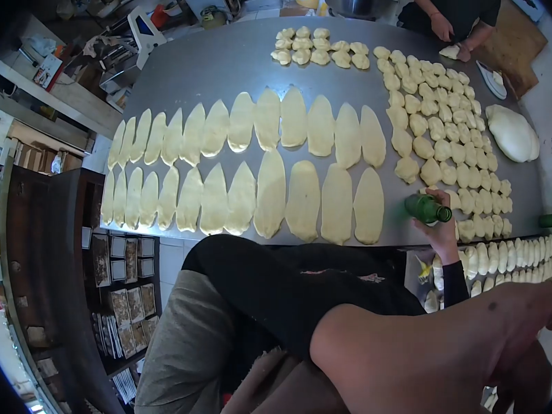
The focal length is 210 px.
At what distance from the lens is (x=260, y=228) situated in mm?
508

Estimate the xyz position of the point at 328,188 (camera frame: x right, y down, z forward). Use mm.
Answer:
(126, -44, 504)

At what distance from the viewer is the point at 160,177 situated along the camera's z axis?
568 millimetres

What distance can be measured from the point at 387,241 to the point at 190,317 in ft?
1.51

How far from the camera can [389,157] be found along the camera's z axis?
1.603 ft

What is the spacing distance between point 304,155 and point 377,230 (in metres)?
0.26

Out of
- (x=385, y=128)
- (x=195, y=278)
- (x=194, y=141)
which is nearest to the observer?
(x=195, y=278)

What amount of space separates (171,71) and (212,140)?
0.42 metres

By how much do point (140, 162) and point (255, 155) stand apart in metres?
0.40

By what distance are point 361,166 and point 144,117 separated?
2.424 feet

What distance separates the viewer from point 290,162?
0.53 meters

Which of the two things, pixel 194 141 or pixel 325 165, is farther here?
pixel 194 141

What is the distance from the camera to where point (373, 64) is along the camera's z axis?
519 mm

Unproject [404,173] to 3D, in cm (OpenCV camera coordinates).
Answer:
(32.4, -8.6, 46.4)

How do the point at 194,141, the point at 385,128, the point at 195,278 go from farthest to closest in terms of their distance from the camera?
the point at 194,141 → the point at 385,128 → the point at 195,278

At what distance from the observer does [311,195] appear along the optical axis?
0.51 m

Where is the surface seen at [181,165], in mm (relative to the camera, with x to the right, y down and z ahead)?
(-272, -120, 563)

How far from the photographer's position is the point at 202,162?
0.56m

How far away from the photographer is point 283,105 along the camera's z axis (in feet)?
1.80

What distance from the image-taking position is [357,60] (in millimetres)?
508

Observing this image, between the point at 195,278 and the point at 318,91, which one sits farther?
the point at 318,91

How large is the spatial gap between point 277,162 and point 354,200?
0.695ft
